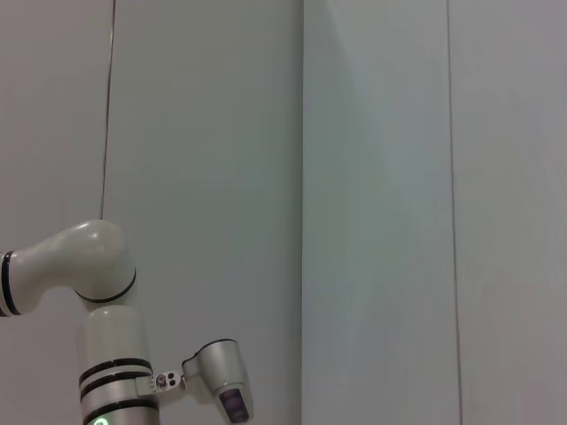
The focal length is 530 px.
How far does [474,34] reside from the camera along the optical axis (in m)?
0.64

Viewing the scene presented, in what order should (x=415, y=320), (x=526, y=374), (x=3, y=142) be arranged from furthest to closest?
(x=3, y=142)
(x=415, y=320)
(x=526, y=374)

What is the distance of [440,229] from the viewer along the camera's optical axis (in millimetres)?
660

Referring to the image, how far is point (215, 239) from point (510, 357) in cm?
55.3

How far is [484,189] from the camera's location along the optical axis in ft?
2.00

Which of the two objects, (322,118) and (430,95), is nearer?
(430,95)

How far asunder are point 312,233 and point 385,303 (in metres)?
0.21

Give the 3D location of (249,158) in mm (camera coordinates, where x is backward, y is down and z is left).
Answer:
(-979, -102, 74)

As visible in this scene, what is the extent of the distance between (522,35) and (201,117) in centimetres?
56.2

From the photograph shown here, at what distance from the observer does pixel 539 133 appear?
0.56 meters

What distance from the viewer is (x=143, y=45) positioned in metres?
0.96

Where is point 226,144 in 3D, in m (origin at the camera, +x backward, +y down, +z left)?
(-0.974, -0.127, 0.115)

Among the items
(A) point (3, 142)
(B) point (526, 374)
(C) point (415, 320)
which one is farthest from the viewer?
(A) point (3, 142)

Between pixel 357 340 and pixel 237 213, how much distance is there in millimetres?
330

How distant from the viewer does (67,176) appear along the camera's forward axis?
2.892ft

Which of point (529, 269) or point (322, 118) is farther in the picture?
point (322, 118)

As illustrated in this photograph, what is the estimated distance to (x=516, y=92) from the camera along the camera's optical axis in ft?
1.91

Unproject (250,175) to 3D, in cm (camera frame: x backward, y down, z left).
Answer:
(-97.9, -7.1, 7.2)

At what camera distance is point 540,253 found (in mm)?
541

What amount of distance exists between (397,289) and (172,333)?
414mm

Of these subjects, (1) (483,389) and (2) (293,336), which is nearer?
(1) (483,389)

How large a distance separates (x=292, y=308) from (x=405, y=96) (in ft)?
1.40

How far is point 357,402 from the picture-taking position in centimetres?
77.0
